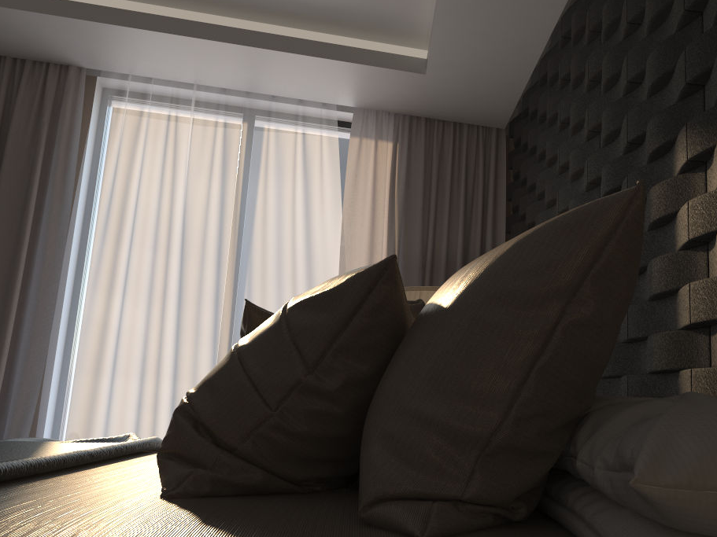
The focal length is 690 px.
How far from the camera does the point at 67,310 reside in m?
3.78

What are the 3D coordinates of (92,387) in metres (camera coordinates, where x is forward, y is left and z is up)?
(3.72, 1.37, -0.62)

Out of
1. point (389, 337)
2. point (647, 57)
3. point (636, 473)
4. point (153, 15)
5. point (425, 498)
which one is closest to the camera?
point (636, 473)

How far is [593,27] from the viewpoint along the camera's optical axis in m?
2.52

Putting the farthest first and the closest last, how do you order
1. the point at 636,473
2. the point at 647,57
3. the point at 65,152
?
the point at 65,152 > the point at 647,57 > the point at 636,473

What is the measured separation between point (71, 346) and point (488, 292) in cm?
327

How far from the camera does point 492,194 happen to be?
164 inches

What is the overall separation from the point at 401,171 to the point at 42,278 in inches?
79.4

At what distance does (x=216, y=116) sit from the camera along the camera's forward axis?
4.07 meters

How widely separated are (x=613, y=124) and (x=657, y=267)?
2.16 ft

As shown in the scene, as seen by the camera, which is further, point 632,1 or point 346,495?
point 632,1

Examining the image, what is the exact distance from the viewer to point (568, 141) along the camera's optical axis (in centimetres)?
279

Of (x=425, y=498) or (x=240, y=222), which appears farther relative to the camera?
(x=240, y=222)

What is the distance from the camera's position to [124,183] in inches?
154

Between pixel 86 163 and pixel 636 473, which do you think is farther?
pixel 86 163

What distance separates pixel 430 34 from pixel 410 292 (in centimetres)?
143

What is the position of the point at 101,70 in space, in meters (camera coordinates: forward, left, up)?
(4.01, 1.42, 1.10)

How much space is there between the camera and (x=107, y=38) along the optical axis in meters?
3.62

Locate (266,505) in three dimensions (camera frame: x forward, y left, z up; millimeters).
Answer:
(1054, 137, -356)

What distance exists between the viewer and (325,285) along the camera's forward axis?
1.20 metres

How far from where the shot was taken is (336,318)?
3.71 feet

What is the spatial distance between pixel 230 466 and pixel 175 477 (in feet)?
0.28

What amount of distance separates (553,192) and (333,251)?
1486mm
